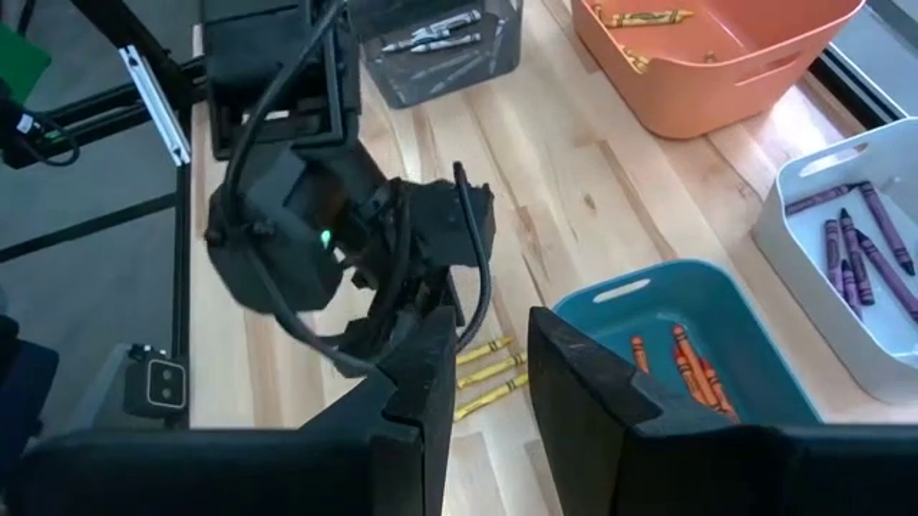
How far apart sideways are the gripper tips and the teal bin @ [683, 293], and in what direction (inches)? The lateral shift required before the jaws line up with the teal bin @ [683, 293] is 6.9 in right.
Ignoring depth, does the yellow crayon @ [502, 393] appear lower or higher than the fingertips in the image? In the image, the yellow crayon @ [502, 393] appears lower than the fingertips.
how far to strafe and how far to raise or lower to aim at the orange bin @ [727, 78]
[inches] To aim the arm at the orange bin @ [727, 78], jog it 8.7 in right and 2.3 in up.
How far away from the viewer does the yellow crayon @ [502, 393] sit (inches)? The yellow crayon @ [502, 393] sits 16.1 in from the camera.
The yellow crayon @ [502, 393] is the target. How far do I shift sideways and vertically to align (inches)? Depth aside, aligning with the yellow crayon @ [502, 393] needs a move of 1.2 in right and 7.9 in down.
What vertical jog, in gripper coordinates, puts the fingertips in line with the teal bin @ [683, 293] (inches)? The TCP, moving up or down in the tool frame to center on the teal bin @ [683, 293], needs to go 4.2 in down.
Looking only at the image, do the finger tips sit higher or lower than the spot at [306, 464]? The finger tips are higher in the image.
